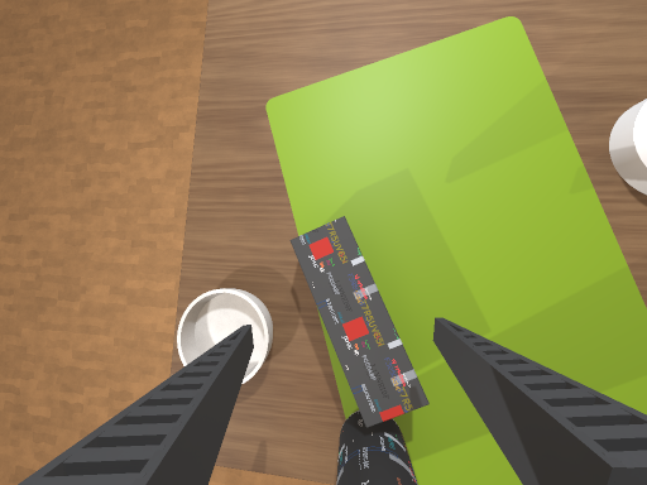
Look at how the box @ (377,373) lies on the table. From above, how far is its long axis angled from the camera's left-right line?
67°
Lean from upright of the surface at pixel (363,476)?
0°
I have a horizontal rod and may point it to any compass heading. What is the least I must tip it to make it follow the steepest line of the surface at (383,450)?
90°
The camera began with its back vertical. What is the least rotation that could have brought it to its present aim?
81°
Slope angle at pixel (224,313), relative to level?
0°
